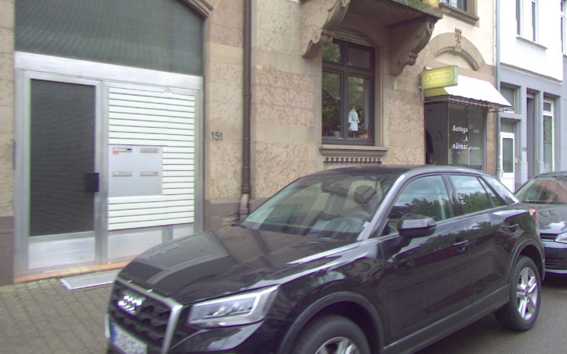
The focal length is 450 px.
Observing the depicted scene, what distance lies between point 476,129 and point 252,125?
765cm

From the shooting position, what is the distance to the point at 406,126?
31.0ft

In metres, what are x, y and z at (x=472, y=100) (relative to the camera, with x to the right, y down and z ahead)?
(4.44, -1.72, 10.34)

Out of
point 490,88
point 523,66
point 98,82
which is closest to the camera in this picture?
point 98,82

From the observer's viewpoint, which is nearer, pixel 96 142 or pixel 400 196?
pixel 400 196

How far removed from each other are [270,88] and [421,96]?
13.4 feet

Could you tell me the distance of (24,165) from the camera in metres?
5.64

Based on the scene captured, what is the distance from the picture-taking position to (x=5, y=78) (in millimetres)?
5296

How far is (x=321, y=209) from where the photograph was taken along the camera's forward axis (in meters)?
4.73

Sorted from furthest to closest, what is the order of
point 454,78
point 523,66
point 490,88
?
point 523,66 > point 490,88 > point 454,78

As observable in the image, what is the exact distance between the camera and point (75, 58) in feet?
19.3

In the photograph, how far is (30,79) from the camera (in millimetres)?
5524

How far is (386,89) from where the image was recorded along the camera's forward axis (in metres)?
9.03

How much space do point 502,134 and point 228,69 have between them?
933cm

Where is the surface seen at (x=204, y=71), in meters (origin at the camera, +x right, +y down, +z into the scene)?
(-1.21, -1.57, 6.99)

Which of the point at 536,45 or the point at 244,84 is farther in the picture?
the point at 536,45

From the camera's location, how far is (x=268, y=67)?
7237 millimetres

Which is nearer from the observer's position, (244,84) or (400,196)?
(400,196)

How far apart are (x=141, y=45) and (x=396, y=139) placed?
5284 mm

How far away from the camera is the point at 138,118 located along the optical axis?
6398 mm

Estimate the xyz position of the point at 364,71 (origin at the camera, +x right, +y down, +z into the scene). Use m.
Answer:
(1.62, -2.04, 8.92)

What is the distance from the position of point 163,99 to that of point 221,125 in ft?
3.03

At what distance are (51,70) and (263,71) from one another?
296cm
